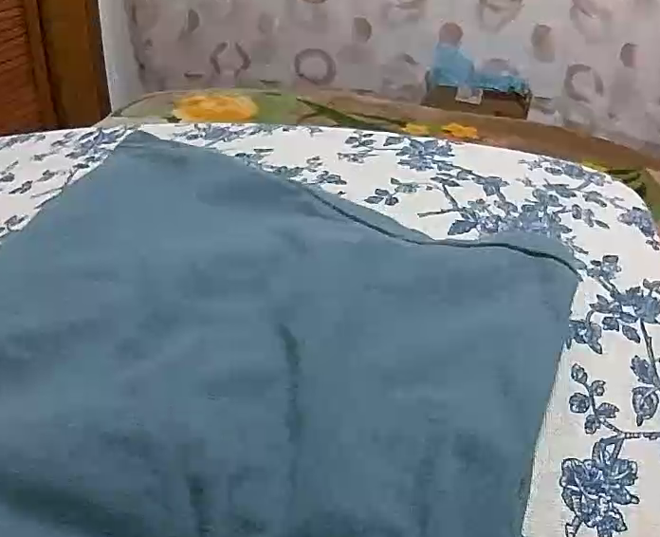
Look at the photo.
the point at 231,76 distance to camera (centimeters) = 217.9
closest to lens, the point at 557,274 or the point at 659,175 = point at 557,274
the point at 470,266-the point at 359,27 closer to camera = point at 470,266
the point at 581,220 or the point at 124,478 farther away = point at 581,220
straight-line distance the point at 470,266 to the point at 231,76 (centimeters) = 212.4
